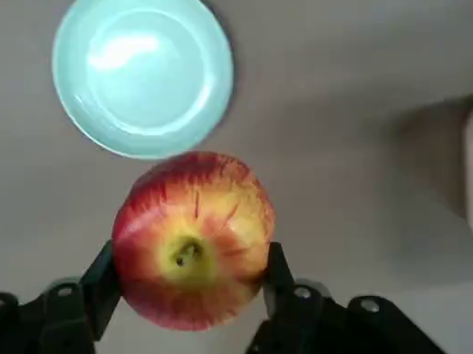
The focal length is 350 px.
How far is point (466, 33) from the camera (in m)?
0.381
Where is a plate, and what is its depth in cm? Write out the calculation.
Location: (144, 69)
Edges: (53, 67), (232, 67)
Size in pixels = 232 - 53 = 179 px
Physical size ≈ 19.6 cm
Distance from the camera = focal length * physical size / size in pixels = 350 * 19.6 / 179 = 38.3 cm
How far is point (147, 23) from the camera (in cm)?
38.2
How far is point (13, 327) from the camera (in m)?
0.097
